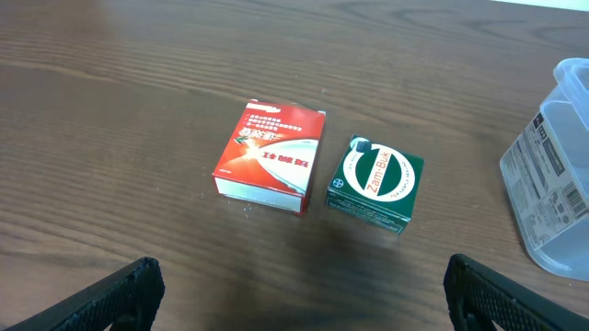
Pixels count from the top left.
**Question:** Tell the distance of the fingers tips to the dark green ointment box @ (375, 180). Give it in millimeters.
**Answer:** 146 millimeters

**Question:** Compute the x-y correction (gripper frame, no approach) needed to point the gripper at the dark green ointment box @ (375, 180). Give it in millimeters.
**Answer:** 60 millimeters right, then 37 millimeters down

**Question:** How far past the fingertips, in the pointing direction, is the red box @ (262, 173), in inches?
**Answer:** 5.0 inches

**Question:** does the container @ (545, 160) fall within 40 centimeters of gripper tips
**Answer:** Yes

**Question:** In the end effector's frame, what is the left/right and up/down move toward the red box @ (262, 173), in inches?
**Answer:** 1.0 inches left, then 1.2 inches down

